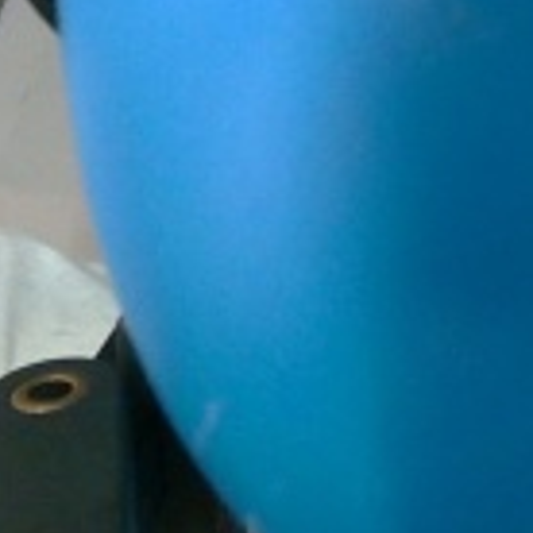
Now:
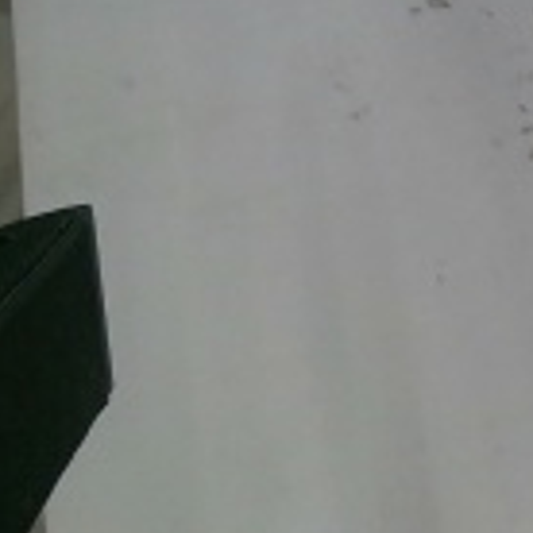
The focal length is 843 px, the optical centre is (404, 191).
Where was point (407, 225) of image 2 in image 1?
out of view
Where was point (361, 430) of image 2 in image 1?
out of view
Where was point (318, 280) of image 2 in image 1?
out of view
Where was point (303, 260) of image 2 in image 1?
out of view
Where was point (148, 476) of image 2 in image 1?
out of view
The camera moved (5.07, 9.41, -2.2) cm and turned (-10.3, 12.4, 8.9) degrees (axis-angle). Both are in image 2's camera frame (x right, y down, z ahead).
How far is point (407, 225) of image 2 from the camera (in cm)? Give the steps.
In image 1: out of view, so can't triangulate
Depth: about 30.1 cm
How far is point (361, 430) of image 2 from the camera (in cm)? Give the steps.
In image 1: out of view, so can't triangulate
Depth: about 27.4 cm
